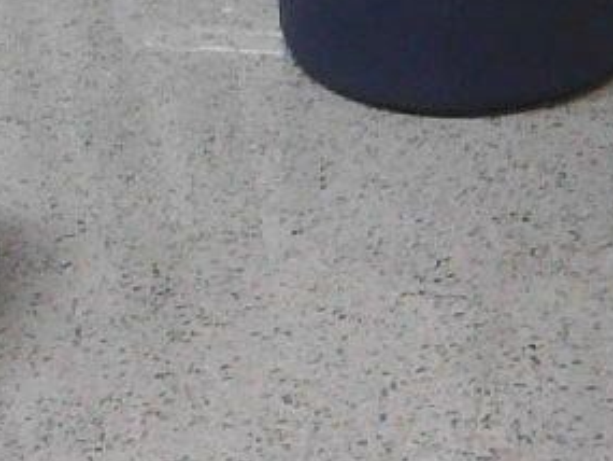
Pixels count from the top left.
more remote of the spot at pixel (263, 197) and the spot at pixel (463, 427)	The spot at pixel (263, 197).
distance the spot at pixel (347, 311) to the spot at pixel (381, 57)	4.7 inches.
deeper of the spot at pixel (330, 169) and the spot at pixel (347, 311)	The spot at pixel (330, 169).
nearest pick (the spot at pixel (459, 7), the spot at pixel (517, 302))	The spot at pixel (517, 302).
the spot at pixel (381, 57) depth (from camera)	16.5 inches.
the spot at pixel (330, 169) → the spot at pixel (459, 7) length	2.9 inches.
